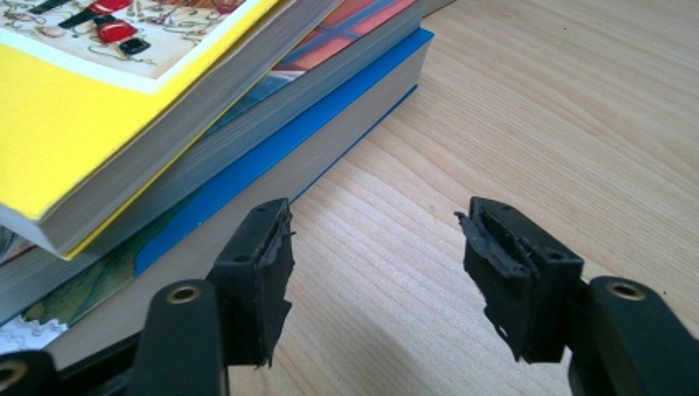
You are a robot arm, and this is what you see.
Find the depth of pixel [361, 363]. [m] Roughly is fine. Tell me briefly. In camera coordinates, pixel [361, 363] has a depth of 0.13 m.
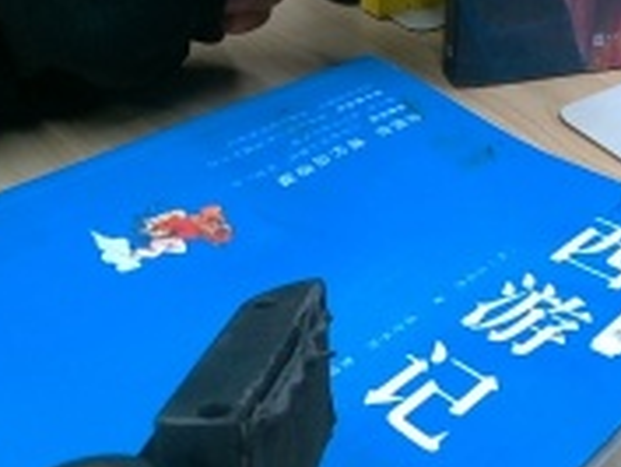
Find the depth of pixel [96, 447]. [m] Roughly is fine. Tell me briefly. In camera coordinates, pixel [96, 447] has a depth of 0.16 m.
